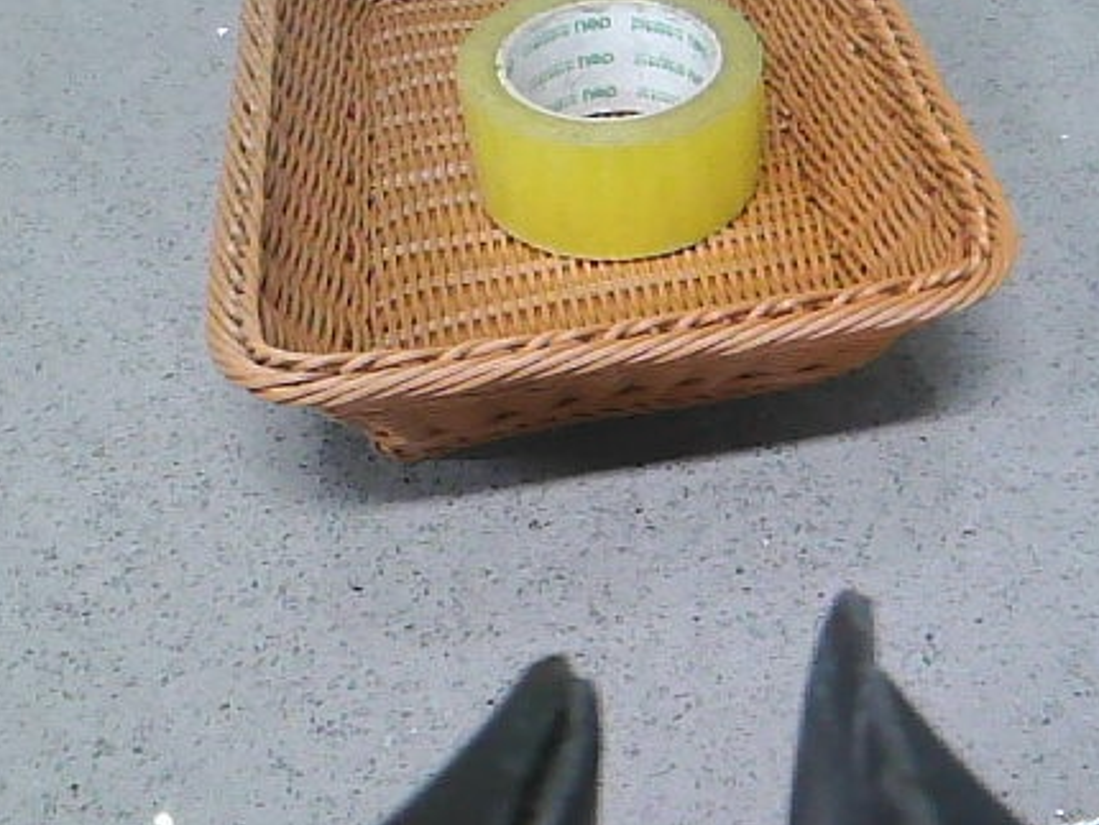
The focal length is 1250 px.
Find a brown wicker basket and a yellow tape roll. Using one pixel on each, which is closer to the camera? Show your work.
Brown wicker basket: at (371, 300), depth ≈ 45.2 cm
Yellow tape roll: at (609, 95), depth ≈ 50.7 cm
Comparison: 45.2 < 50.7
Closer: brown wicker basket
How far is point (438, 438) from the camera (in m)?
0.40
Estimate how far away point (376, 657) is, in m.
0.37
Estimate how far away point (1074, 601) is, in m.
0.37
